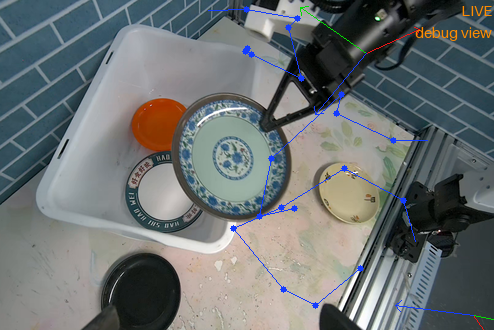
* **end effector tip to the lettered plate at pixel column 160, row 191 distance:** 0.399 m.
